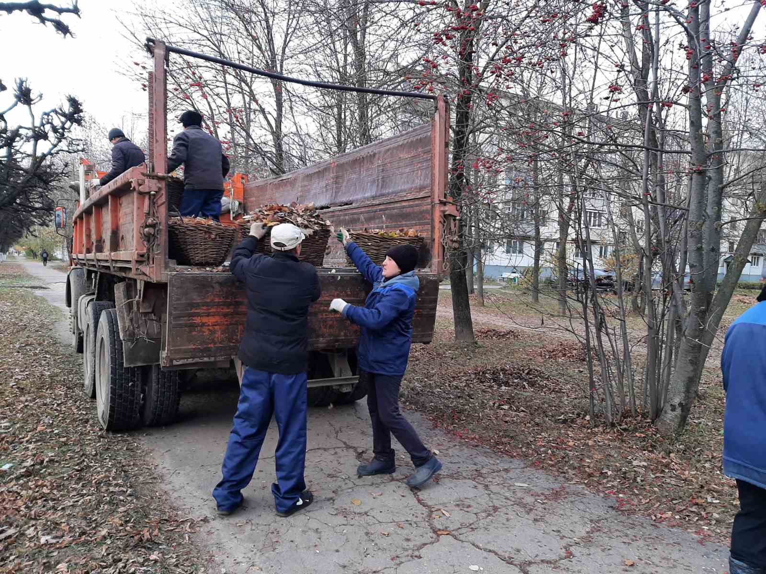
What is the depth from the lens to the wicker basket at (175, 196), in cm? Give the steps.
Opposite edges: (174, 176), (176, 212)
Physical span across the line of sight ≈ 33.6 cm
Span in pixels = √((176 − 174)² + (212 − 176)²) = 36 px
Focal length ≈ 540 px
Distance from the camera = focal length × physical span / span in pixels = 540 × 33.6 / 36 = 504.0 cm
